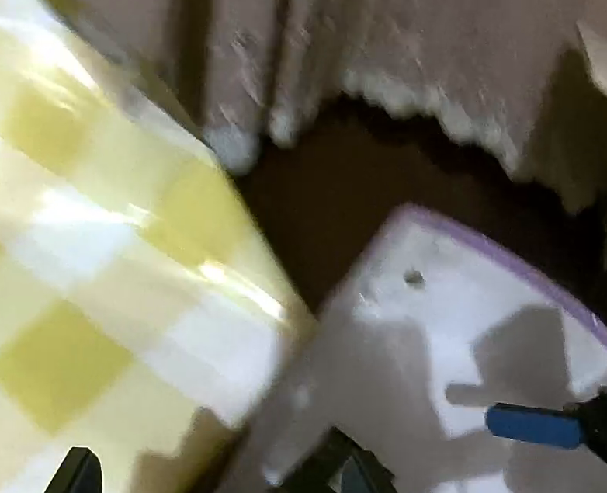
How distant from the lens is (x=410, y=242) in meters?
0.405

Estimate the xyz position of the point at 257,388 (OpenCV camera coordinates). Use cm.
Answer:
(-2.1, 6.6, 21.6)

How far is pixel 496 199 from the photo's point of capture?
1.565 meters

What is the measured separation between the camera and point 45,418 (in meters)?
0.176

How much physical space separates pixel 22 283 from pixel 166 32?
633mm

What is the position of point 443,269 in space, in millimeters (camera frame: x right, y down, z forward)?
(126, 17, 415)

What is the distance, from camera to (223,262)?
0.250 m

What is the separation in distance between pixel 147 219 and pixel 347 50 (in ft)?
4.512

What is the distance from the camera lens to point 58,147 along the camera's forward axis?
244 mm

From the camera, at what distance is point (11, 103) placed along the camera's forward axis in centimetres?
23.3

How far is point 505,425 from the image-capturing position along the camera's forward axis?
209 millimetres

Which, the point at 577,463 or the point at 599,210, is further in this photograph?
the point at 599,210

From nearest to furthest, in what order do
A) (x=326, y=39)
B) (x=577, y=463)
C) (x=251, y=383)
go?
(x=251, y=383) → (x=577, y=463) → (x=326, y=39)

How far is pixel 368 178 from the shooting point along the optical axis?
4.732 ft

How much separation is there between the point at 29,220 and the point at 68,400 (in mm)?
122

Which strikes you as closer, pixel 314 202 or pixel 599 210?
pixel 314 202

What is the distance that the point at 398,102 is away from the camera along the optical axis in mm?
1580

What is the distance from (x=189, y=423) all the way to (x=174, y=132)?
0.529 feet

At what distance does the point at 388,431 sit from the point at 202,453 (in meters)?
0.220

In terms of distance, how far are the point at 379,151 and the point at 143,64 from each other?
4.194 feet

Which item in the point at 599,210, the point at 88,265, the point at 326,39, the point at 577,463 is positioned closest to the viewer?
the point at 88,265

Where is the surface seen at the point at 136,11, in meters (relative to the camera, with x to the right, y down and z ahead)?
(-0.238, -0.378, 0.650)
